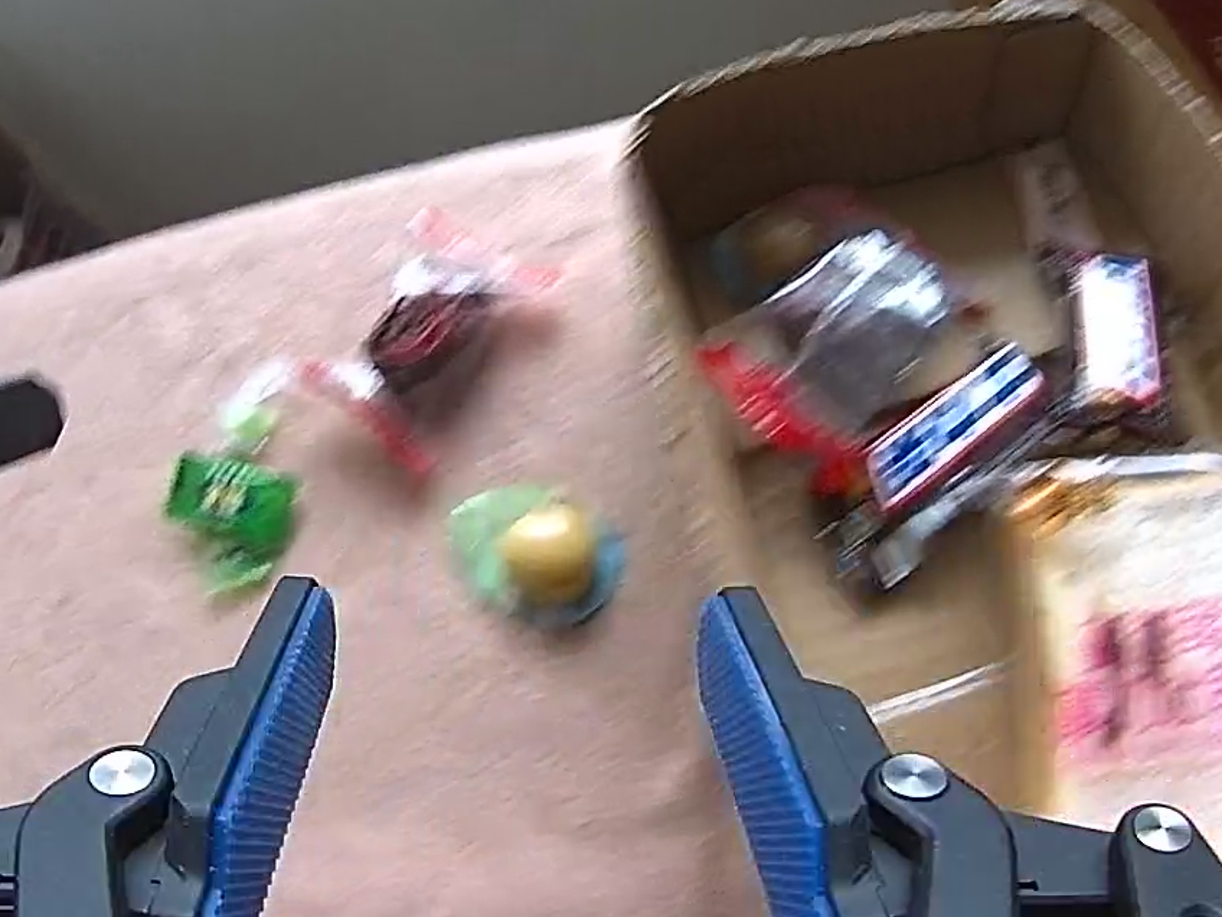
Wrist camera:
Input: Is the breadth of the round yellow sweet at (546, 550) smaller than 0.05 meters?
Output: yes
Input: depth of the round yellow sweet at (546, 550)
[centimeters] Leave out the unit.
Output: 24.4
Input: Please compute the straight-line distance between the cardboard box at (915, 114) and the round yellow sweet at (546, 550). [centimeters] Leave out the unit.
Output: 17.9
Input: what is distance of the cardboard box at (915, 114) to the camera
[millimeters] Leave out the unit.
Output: 255
